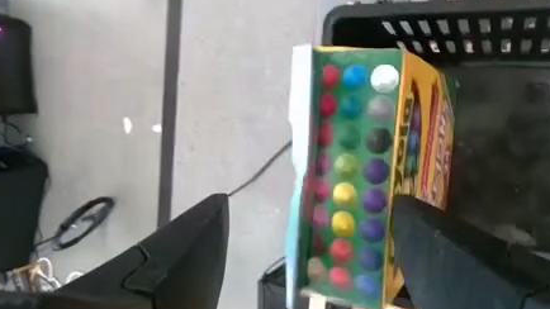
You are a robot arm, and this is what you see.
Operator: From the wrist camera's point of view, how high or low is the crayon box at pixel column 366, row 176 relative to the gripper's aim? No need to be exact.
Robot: Up 0.01 meters.
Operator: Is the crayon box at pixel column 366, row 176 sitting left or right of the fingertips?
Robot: Right.
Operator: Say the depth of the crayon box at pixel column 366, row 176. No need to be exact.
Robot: 0.11 meters.
